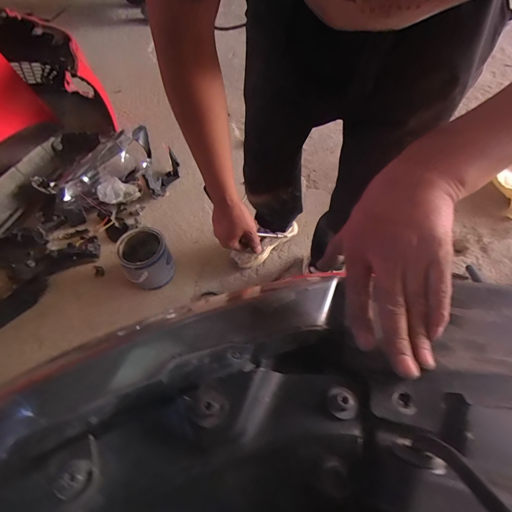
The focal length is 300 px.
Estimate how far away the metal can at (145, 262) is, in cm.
102.2
